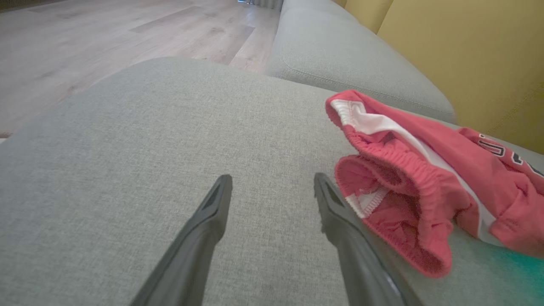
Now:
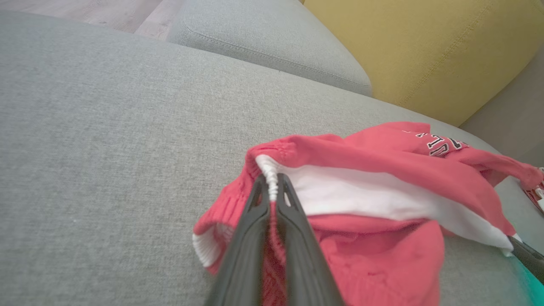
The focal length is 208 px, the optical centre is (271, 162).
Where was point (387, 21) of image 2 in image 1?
[472, 51]
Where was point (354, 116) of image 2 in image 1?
hidden
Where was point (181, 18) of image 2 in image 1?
[281, 58]
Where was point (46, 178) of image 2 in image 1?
[252, 166]
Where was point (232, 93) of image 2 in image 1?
hidden
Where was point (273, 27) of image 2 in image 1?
[357, 61]
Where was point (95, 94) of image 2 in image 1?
[260, 117]
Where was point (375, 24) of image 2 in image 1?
[459, 54]
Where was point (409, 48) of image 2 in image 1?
[498, 77]
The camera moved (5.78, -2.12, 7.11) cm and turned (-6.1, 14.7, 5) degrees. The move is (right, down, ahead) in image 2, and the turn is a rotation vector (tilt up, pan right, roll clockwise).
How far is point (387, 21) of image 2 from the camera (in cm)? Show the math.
Match in image 1: (472, 51)
Lens distortion: too large to triangulate
Depth ~ 63.0 cm
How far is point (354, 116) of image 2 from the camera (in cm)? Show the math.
Match in image 1: hidden, so can't triangulate
Depth ~ 27.4 cm
